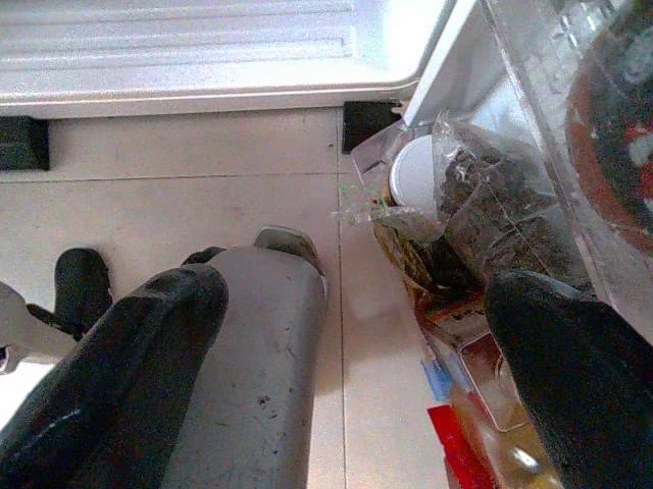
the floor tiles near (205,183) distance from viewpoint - 58.2cm
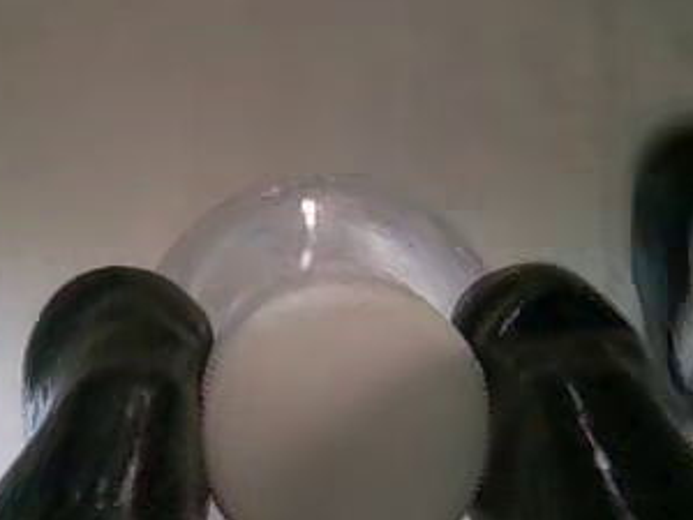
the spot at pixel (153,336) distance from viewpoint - 8.1cm
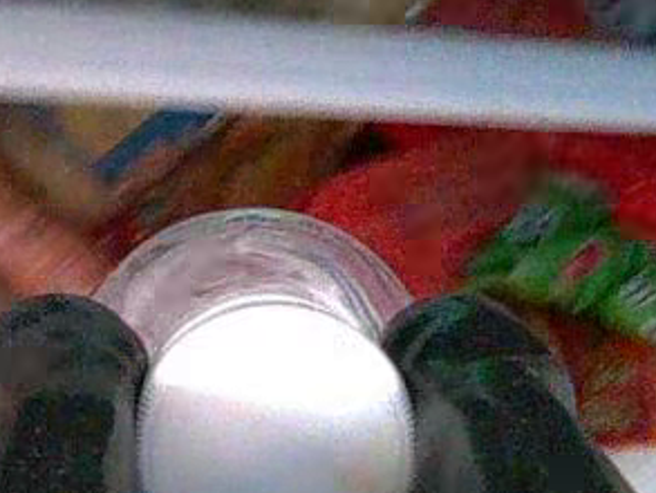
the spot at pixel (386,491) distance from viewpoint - 8.4cm
